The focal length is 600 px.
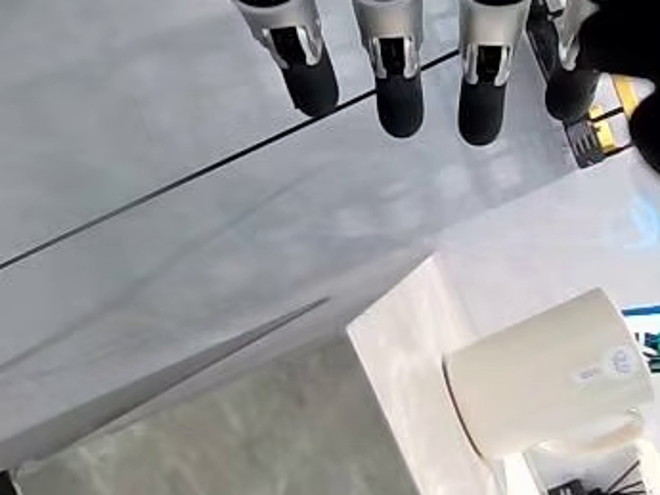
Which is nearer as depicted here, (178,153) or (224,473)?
(224,473)

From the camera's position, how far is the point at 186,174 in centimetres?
71.4

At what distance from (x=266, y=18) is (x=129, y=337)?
2.082ft

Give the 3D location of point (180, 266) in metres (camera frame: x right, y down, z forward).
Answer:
(-0.162, 0.020, 0.726)

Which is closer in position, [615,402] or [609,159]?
[615,402]

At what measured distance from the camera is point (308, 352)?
0.248 metres

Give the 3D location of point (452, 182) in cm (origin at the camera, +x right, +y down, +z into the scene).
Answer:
(13.6, -7.3, 66.0)

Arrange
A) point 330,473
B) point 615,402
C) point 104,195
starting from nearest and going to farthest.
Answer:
point 330,473
point 615,402
point 104,195

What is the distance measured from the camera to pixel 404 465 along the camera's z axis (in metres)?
0.241

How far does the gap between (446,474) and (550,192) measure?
17.10 inches

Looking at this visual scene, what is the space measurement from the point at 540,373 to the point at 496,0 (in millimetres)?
273

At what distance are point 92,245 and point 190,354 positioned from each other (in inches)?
6.42

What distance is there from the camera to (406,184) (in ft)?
2.201

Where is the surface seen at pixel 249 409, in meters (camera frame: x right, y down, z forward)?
(-0.030, 0.064, 0.253)

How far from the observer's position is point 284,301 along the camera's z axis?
2.321 ft

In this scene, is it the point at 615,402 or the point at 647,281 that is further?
the point at 647,281

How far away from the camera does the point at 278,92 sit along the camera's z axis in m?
0.686

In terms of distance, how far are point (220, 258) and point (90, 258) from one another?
0.144m

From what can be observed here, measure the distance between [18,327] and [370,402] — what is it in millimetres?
635

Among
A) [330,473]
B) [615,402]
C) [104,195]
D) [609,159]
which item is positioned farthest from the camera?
[104,195]

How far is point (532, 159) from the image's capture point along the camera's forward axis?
25.15 inches

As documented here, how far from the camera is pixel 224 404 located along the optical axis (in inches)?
10.05

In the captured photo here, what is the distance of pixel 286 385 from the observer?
250 mm
